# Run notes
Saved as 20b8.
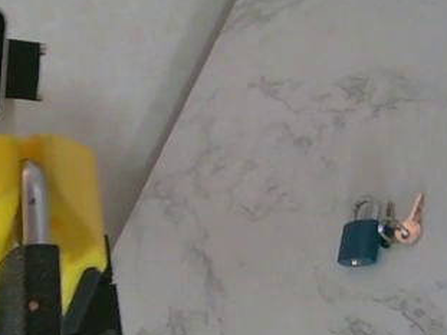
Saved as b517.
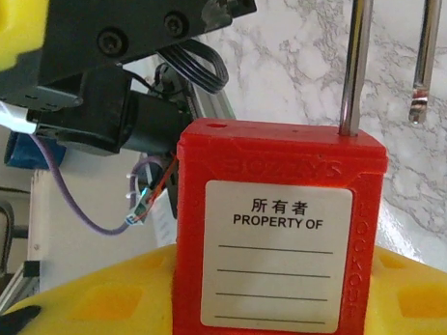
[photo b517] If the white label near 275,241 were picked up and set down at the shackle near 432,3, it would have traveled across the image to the right.
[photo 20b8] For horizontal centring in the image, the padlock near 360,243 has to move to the left.
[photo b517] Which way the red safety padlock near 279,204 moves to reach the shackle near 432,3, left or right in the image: right.
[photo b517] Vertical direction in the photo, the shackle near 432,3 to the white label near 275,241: down.
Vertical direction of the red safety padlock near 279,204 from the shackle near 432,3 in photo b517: down
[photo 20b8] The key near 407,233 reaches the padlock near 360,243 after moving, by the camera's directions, 2.1 centimetres left, 0.7 centimetres down and 1.5 centimetres forward.
